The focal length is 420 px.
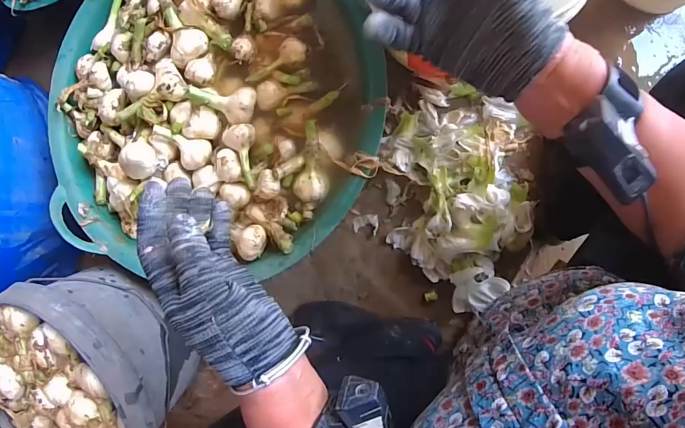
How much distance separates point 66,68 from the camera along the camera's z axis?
1.772 feet

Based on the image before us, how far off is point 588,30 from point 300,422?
2.376 ft

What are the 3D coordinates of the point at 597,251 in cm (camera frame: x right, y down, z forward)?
(25.6, 4.3, 36.5)

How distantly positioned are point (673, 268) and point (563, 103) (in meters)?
0.161

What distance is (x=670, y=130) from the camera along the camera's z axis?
0.709 feet

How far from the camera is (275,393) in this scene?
25.8 cm

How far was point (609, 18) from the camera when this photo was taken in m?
0.578

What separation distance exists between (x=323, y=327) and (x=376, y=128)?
0.337 m

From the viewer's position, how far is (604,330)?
0.206 meters

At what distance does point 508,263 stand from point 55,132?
774 mm

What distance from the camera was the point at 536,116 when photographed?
0.260m

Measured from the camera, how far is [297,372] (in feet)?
0.898

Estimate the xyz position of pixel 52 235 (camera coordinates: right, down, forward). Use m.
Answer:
(-0.537, 0.053, 0.635)

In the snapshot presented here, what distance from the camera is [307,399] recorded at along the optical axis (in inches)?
10.80

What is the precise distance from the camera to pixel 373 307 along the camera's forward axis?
0.721 m

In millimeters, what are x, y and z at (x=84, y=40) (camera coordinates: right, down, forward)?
(-429, -265, 542)
